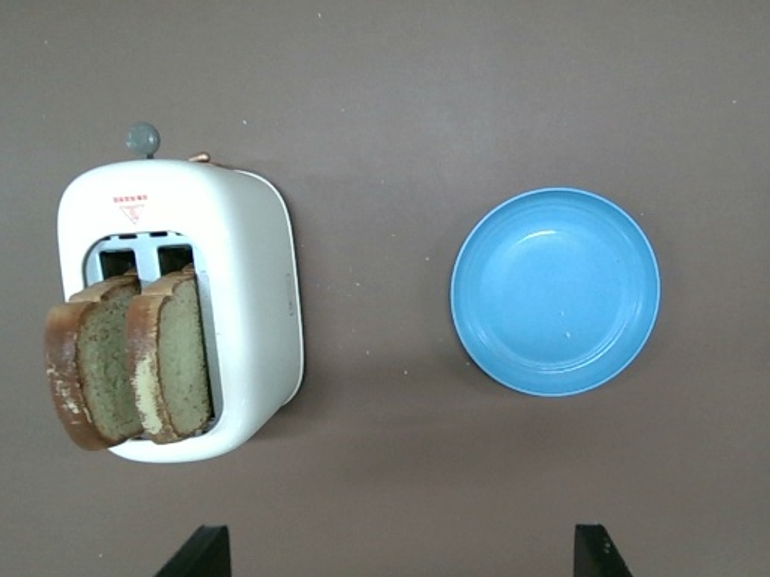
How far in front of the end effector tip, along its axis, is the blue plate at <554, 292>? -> 16.0 inches
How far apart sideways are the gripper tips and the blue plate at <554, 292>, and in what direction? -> right: 4.7 inches
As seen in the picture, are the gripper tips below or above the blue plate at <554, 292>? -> below
